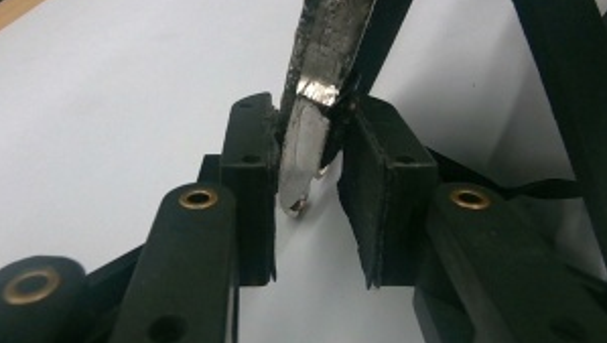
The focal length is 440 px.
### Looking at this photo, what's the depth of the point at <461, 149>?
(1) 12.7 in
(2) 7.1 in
(2)

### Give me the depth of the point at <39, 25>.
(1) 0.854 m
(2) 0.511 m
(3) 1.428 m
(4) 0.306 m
(4)

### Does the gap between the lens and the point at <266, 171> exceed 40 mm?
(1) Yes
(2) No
(1)

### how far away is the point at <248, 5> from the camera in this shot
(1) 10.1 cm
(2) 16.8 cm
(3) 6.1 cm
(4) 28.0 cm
(4)

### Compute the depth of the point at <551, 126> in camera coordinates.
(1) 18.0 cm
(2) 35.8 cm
(1)

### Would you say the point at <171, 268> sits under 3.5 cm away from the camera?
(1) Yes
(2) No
(2)

